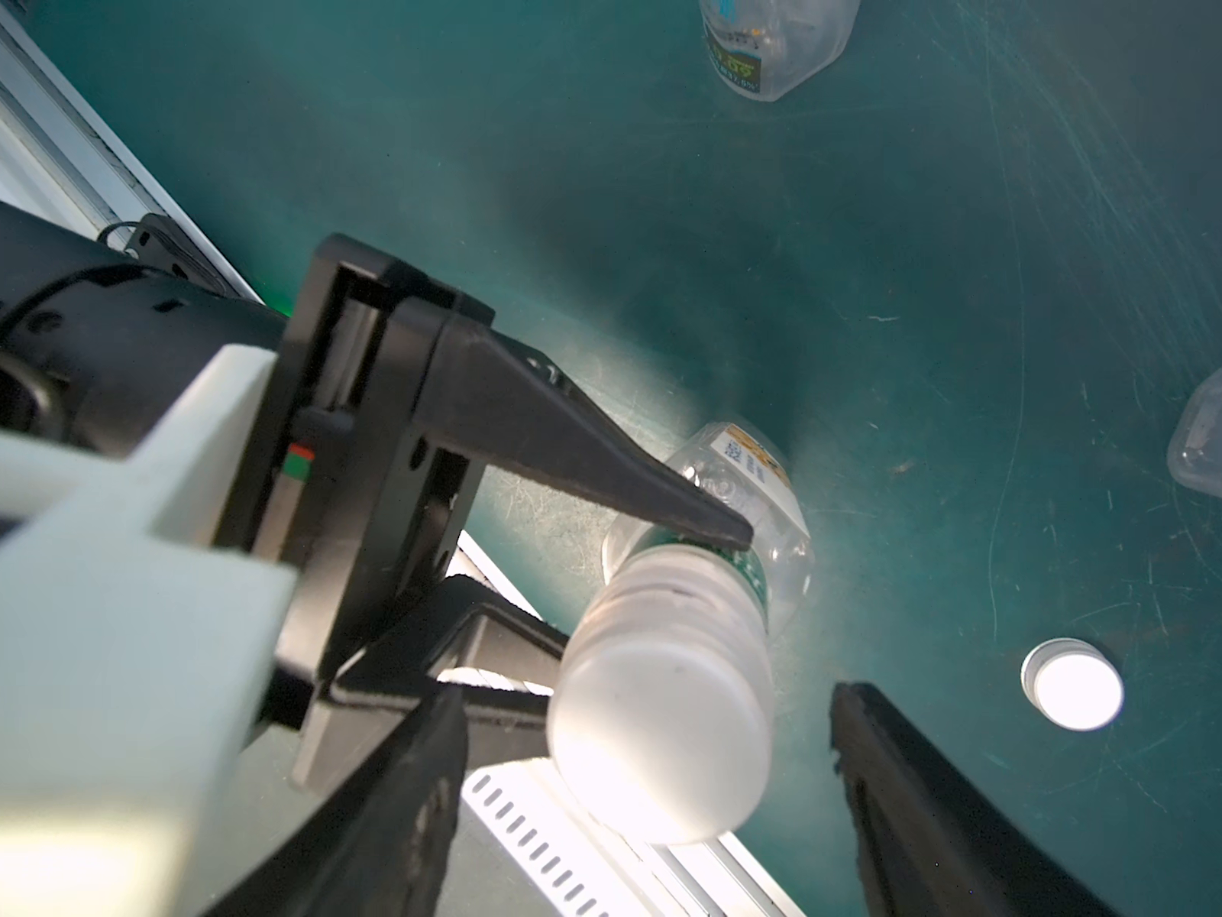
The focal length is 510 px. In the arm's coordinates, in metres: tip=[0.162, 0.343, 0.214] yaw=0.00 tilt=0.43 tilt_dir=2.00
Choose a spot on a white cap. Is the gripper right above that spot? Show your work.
White cap: pixel (661, 737)
Going straight down, the gripper lands at: (643, 723)
Gap right in the picture ≈ 0.005 m
Gap up in the picture ≈ 0.002 m
Picture right, in the arm's axes = (cos(yaw), sin(yaw)) = (cos(0.00), sin(0.00)) = (1.000, 0.000)
Picture up, in the arm's axes = (-sin(yaw), cos(yaw)) = (0.000, 1.000)
Move = gap right × picture right + gap up × picture up = 0.005 × (1.000, 0.000) + 0.002 × (0.000, 1.000) = (0.005, 0.002) m
New position = tip + move = (0.162, 0.343) + (0.005, 0.002) = (0.167, 0.345) m
Distance to move = √(0.005² + 0.002²) = 0.005 m
Lined up (within 0.02 m)? 0.005 < 0.02, so yes
